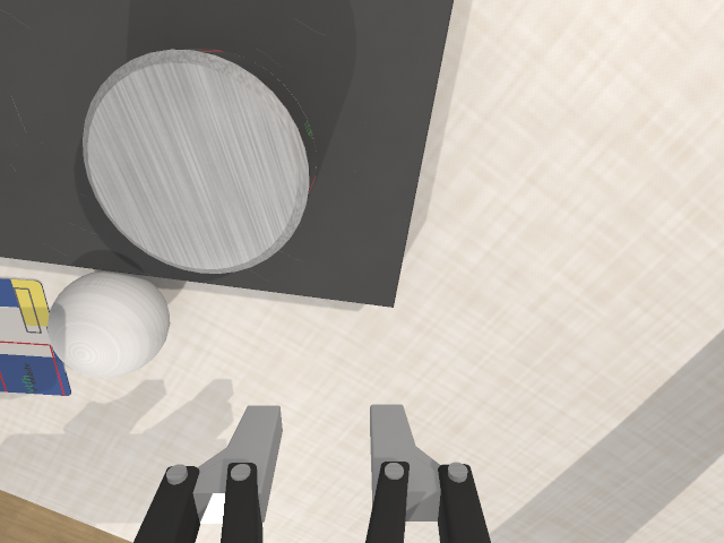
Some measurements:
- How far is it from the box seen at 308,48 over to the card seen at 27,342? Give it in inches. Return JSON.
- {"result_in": 9.9}
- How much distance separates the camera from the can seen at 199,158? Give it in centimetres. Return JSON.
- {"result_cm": 16.7}
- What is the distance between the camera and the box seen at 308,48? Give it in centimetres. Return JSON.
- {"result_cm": 18.2}
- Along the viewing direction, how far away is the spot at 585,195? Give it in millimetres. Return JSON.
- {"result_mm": 238}
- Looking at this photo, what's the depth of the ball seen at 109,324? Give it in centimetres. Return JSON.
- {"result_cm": 21.8}
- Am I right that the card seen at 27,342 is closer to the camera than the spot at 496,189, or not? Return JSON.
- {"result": false}
